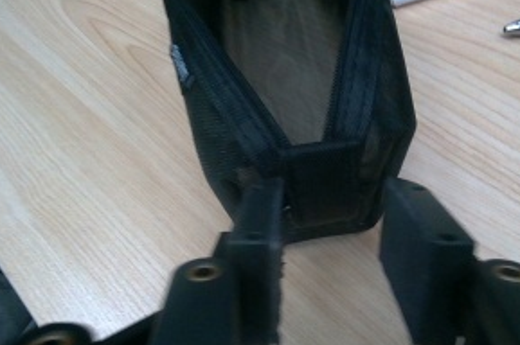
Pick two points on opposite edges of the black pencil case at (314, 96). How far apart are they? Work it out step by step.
True size ≈ 6.6 cm
Opposite edges: (190, 116), (407, 82)
Size in the image = sqrt((407 - 190)^2 + (116 - 82)^2) = 220 px
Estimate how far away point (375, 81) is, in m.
0.119
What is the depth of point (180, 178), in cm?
19.0
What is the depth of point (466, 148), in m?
0.184
